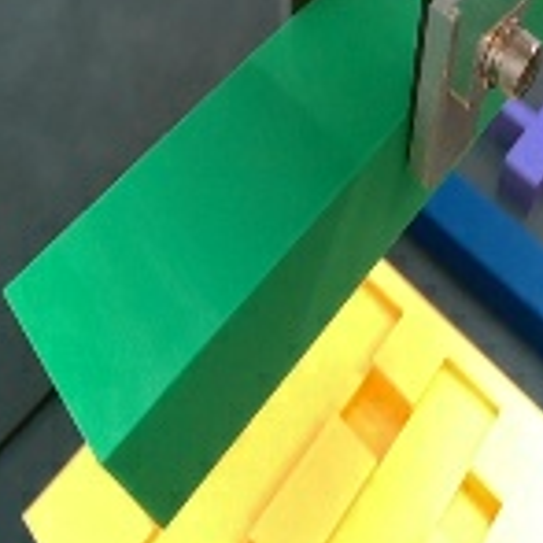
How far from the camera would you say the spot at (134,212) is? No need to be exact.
It's about 5 inches away.

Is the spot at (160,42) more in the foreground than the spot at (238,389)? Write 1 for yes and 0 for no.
0

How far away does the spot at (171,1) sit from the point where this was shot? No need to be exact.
Roughly 17 inches from the viewpoint.

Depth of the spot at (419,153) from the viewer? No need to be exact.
That's 5 inches.

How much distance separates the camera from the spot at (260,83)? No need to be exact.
Approximately 6 inches.

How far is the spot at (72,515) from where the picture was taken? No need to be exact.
The spot at (72,515) sits about 13 inches away.

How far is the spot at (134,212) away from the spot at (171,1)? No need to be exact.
They're about 14 inches apart.

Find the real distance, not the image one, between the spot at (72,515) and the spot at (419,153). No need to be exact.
I'd say 11 inches.

